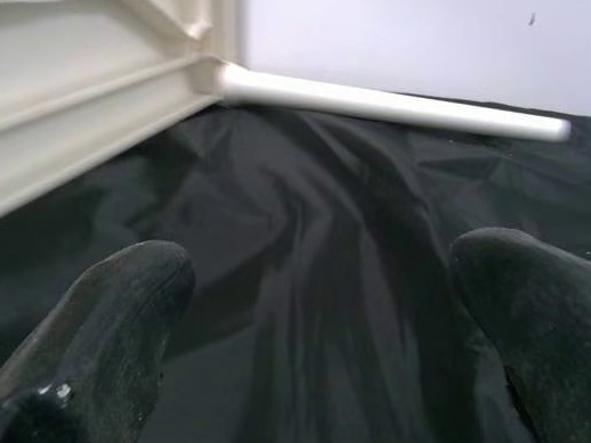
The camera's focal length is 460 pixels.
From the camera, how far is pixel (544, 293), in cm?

7.5 centimeters

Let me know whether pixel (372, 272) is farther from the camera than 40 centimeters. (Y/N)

N

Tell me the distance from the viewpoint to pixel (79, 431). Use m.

0.059 meters

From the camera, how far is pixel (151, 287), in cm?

7.8 centimeters

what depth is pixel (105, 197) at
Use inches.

12.9 inches

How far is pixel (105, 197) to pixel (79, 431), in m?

0.294 meters

